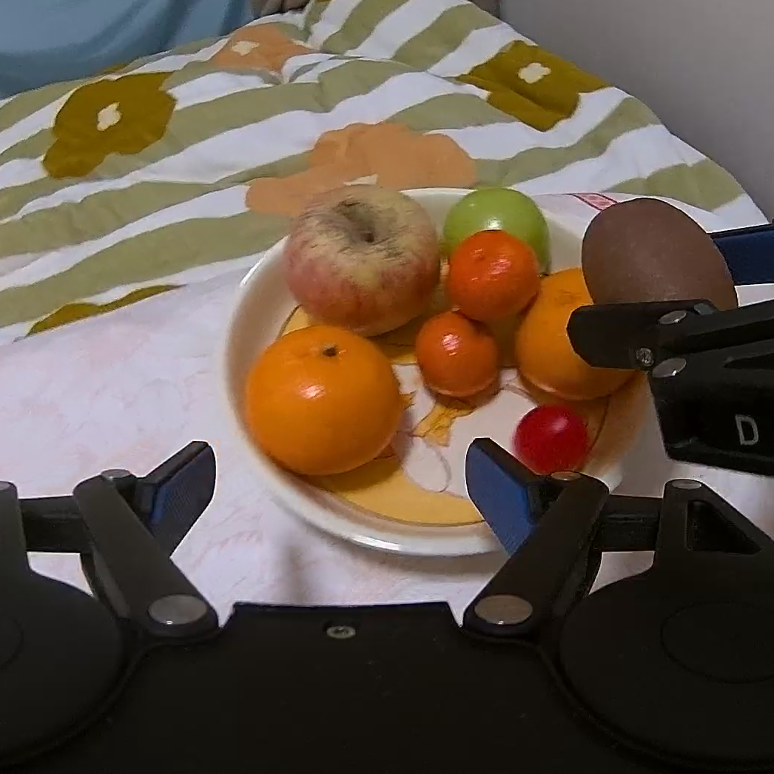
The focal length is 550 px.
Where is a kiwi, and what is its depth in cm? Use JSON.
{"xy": [655, 264], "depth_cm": 13.6}
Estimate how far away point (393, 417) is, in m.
0.21
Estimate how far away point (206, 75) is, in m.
0.80
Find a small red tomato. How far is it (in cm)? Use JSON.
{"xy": [551, 439], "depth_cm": 19.5}
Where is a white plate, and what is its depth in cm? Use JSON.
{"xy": [388, 542], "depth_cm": 17.8}
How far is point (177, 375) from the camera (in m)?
0.28
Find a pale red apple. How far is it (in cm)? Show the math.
Position in the image: (362, 260)
Endpoints: (290, 232), (437, 283)
Size in pixels = sqrt((437 - 290)**2 + (283 - 232)**2) = 156 px
Real size ~ 6.8 cm
Distance from the camera = focal length * real size / size in pixels = 550 * 6.8 / 156 = 24.0 cm
